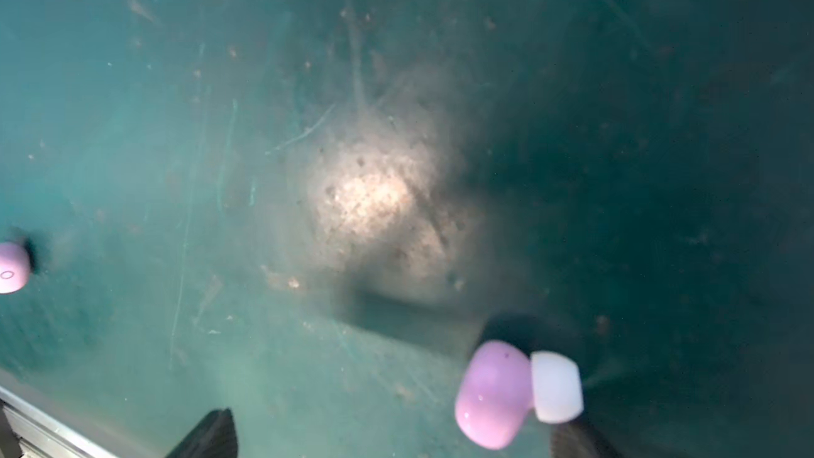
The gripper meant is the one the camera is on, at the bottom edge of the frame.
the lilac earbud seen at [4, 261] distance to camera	17 centimeters.
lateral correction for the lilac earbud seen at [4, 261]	Left.
